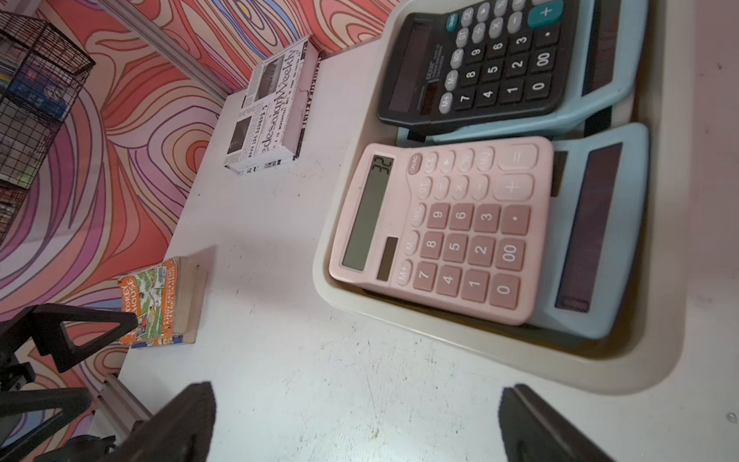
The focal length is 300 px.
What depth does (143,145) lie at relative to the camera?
70.9 cm

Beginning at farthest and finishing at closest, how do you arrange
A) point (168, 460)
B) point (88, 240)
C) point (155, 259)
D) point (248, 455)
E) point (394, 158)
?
point (155, 259)
point (88, 240)
point (248, 455)
point (394, 158)
point (168, 460)

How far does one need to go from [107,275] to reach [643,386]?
0.890m

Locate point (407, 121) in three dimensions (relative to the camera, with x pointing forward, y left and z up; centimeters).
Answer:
(26.5, -3.3, 9.0)

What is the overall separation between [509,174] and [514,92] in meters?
0.063

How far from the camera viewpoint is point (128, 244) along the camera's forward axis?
0.692 m

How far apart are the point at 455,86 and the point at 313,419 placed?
379 millimetres

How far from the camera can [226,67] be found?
0.779m

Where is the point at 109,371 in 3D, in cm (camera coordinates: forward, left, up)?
(66.7, 59.8, -30.1)

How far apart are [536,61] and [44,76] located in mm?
714

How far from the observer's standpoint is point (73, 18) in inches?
23.70

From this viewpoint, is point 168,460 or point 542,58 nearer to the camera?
point 168,460

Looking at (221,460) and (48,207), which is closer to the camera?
(221,460)

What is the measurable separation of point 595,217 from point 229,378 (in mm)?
509

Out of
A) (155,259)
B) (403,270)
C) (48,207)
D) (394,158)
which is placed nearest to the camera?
(403,270)

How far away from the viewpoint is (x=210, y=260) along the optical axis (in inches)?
23.72

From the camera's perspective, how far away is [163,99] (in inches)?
29.27

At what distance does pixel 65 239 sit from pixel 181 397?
77.9 cm

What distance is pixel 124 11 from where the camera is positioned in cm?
65.3

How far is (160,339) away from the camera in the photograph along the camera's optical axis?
1.779 feet

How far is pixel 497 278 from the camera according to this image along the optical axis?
0.187 meters

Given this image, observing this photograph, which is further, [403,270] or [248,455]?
[248,455]

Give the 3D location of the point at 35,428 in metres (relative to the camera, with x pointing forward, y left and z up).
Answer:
(0.221, 0.257, -0.142)
